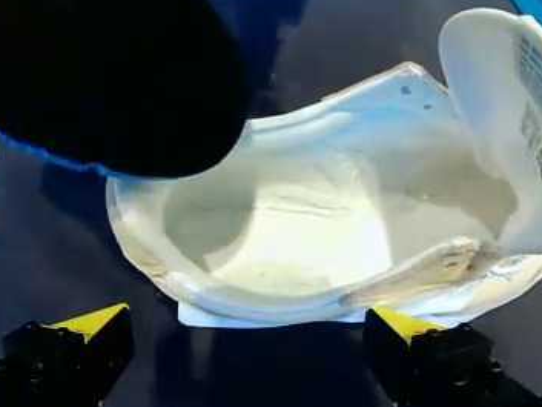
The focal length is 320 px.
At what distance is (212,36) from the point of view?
0.282 ft

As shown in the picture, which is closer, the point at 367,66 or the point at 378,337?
the point at 378,337

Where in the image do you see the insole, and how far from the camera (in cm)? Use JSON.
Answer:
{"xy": [45, 17], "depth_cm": 5.2}

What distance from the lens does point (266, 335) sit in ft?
0.610

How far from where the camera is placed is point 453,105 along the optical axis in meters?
0.113

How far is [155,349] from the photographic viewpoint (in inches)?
7.18

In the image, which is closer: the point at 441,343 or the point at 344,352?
the point at 441,343

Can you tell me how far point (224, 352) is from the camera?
0.598 ft

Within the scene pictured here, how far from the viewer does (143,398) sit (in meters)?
0.171

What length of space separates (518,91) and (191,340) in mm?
209

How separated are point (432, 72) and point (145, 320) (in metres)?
0.306

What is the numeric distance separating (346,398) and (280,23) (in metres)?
0.309

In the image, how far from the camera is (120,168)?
6.8cm

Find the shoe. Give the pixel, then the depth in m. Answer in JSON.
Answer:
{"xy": [350, 215], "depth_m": 0.190}

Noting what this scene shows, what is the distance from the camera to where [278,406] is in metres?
0.170

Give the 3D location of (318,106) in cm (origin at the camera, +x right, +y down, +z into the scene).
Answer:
(2.0, -4.0, 12.9)

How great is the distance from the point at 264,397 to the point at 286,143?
5.84 inches

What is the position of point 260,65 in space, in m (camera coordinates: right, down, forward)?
(-0.008, -0.116, 0.254)

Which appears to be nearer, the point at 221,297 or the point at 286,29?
the point at 221,297
